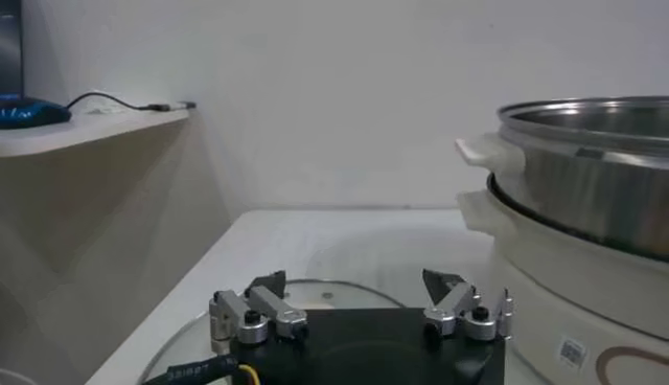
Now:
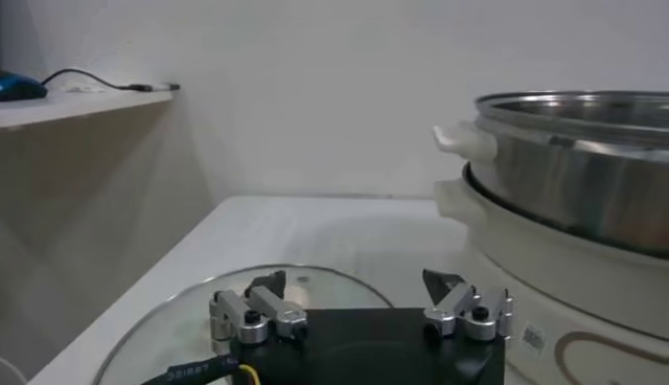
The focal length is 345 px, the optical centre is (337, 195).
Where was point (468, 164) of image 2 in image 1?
[492, 175]
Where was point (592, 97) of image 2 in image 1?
[616, 103]
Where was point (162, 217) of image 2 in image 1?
[180, 233]
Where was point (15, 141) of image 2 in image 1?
[38, 164]
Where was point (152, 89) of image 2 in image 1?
[169, 108]
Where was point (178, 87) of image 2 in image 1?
[194, 105]
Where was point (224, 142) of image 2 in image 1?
[240, 158]
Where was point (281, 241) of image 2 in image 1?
[302, 255]
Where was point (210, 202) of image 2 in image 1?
[227, 217]
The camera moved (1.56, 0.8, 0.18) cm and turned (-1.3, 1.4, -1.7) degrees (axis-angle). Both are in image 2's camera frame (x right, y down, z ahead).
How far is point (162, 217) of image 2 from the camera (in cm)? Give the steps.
In image 1: (180, 233)
Lens distortion: small
With the camera's turn undone = (180, 233) rotated by (1.3, -1.4, 1.7) degrees = (169, 221)
Parallax in x = 169 - 162 = 7 px, too small to triangulate
Depth ≈ 76.1 cm
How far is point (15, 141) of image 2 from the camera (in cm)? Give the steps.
In image 1: (38, 164)
Lens distortion: small
With the camera's turn undone = (38, 164) rotated by (1.3, -1.4, 1.7) degrees = (23, 146)
Parallax in x = 23 - 15 = 8 px, too small to triangulate
Depth ≈ 73.0 cm
